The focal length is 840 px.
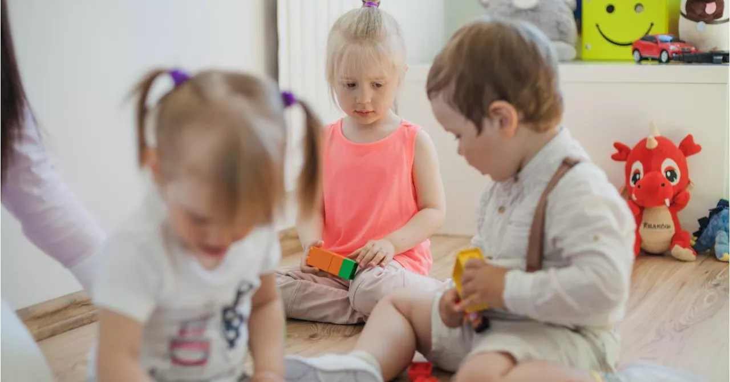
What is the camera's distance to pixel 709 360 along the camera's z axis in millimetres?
1286

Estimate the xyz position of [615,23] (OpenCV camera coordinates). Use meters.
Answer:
(0.71, -0.47, 2.36)

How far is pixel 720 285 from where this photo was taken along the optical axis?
1.73 m

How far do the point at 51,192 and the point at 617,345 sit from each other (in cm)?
80

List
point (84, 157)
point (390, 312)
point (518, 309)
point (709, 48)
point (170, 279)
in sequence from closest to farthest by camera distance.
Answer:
1. point (170, 279)
2. point (518, 309)
3. point (390, 312)
4. point (84, 157)
5. point (709, 48)

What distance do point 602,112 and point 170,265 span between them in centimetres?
151

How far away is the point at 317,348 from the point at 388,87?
0.48 m

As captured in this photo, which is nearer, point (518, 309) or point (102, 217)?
point (518, 309)

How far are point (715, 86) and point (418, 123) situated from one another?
747 millimetres

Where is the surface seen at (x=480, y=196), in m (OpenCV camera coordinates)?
(0.17, 0.01, 1.20)

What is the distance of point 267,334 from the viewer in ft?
3.21

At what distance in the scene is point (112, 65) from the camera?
60.1 inches

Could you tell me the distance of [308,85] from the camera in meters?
2.00

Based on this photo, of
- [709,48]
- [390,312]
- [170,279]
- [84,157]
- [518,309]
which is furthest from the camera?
[709,48]

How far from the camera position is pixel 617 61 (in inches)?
92.5

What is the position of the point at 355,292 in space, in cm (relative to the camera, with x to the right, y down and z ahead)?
(-2, 18, 146)

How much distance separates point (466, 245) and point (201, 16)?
34.3 inches

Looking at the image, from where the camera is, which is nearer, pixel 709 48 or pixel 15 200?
pixel 15 200

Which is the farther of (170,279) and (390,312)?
(390,312)

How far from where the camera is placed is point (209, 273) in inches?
33.9

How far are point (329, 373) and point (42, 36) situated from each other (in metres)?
0.77

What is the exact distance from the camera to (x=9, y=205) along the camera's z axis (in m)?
1.18

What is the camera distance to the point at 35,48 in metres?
1.39
